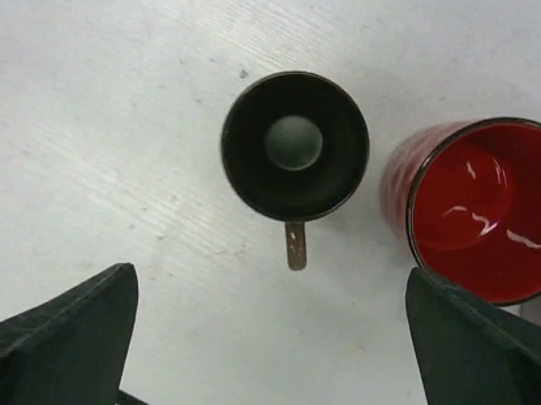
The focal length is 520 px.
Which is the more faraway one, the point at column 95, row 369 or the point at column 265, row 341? The point at column 265, row 341
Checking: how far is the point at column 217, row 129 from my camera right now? 31.0 cm
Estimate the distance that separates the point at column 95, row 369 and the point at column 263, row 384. 24.0 cm
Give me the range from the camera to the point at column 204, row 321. 33.1 cm
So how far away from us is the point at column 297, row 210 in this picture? 24.2 cm
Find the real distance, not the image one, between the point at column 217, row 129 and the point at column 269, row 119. 3.8 cm
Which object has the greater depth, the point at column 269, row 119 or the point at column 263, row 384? The point at column 263, row 384
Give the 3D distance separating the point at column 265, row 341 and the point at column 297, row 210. 12.6 cm
